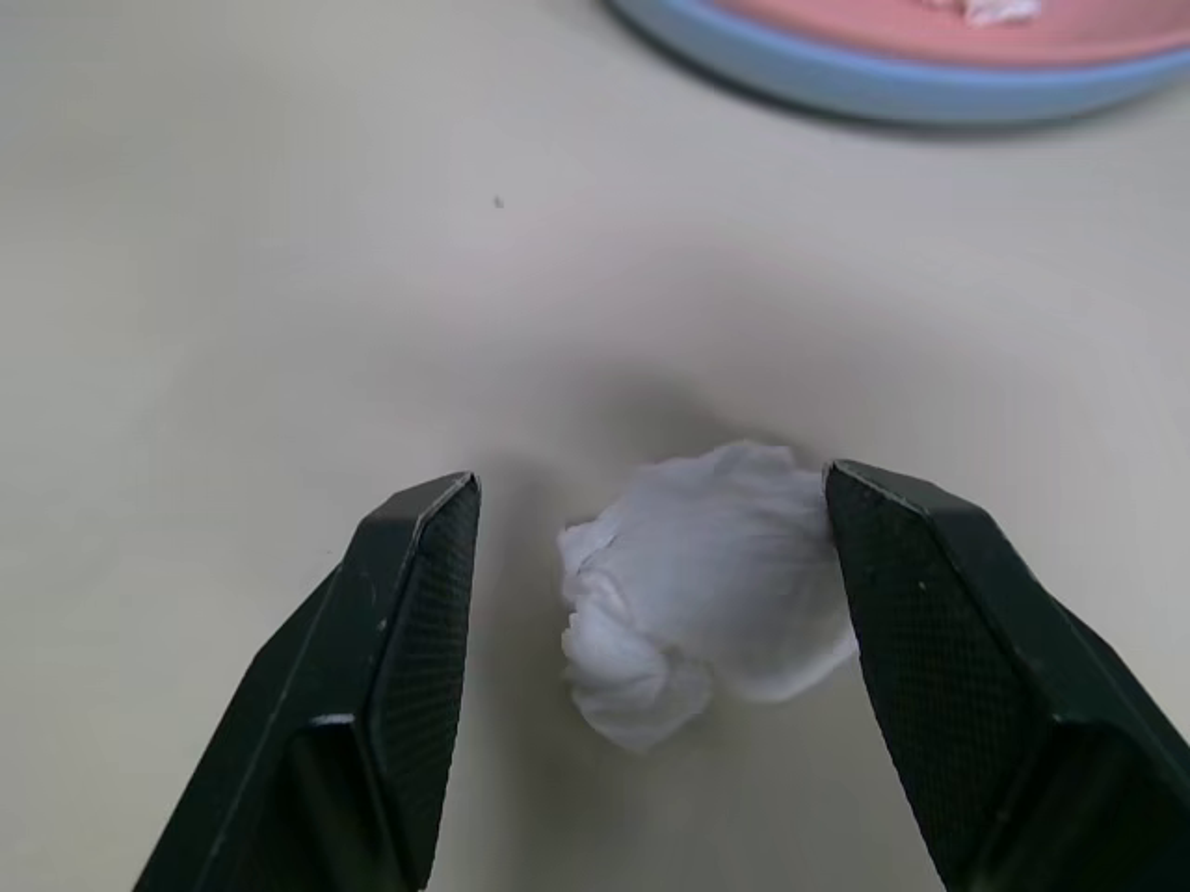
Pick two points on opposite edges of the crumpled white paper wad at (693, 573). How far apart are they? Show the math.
True size ≈ 3.2 cm
Opposite edges: (663, 463), (724, 687)
Apparent size = √((724 − 663)² + (687 − 463)²) = 232 px
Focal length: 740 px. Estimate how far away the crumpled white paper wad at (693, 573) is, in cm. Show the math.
Distance from the camera = focal length × true size / apparent size = 740 × 3.2 / 232 = 10.2 cm
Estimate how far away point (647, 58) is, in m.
0.179
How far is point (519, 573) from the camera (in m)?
0.112
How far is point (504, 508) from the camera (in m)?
0.120
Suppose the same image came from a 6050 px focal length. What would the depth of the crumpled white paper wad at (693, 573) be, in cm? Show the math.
Distance from the camera = focal length × true size / apparent size = 6050 × 3.2 / 232 = 83.4 cm
